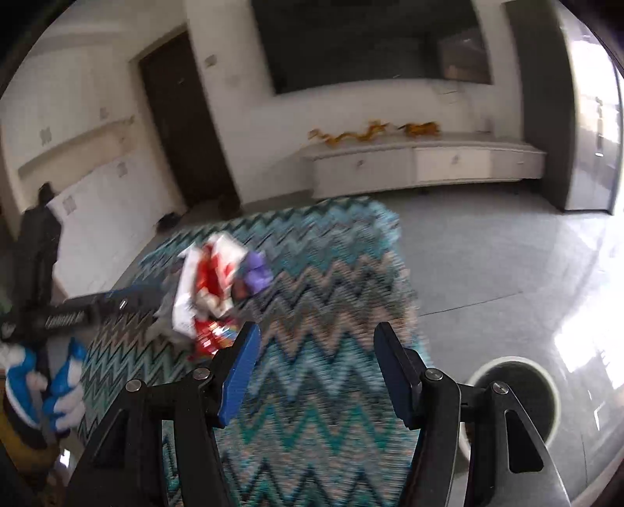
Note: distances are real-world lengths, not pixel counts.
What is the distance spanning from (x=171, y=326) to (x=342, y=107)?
1.562 meters

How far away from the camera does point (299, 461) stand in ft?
0.528

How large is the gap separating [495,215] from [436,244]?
0.557 m

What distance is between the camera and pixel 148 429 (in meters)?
0.049

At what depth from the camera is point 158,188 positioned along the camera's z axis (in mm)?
2142

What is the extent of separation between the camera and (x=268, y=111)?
4.462 feet

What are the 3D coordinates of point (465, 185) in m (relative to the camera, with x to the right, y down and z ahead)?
(1.117, -0.596, 1.486)

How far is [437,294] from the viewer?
32.80 inches

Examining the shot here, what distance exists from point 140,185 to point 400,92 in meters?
2.479

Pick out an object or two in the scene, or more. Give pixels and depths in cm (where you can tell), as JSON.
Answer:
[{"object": "cloth", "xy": [312, 428], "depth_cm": 18.6}, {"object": "dark door", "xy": [183, 128], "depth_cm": 194.1}, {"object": "white trash bin", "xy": [546, 402]}, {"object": "white low cabinet", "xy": [421, 163], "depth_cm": 127.3}]

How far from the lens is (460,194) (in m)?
1.406

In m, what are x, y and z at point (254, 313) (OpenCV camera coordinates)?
(-0.085, 0.067, 0.321)

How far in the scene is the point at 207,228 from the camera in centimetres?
59.3

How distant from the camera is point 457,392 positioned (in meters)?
0.062

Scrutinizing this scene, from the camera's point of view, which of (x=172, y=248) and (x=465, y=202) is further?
(x=465, y=202)

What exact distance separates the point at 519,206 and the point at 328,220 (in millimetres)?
1557

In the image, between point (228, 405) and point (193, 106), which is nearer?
point (228, 405)

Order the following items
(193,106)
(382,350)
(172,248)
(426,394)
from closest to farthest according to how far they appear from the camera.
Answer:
1. (426,394)
2. (382,350)
3. (172,248)
4. (193,106)
